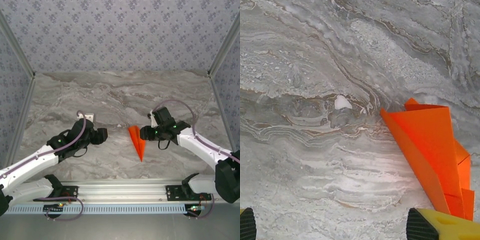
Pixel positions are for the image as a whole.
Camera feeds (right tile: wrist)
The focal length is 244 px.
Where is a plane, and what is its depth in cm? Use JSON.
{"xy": [433, 145], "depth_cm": 25.2}
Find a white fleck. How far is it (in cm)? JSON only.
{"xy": [342, 102], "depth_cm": 28.2}
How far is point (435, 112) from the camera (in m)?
0.25
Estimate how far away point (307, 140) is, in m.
0.25
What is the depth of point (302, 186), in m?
0.24
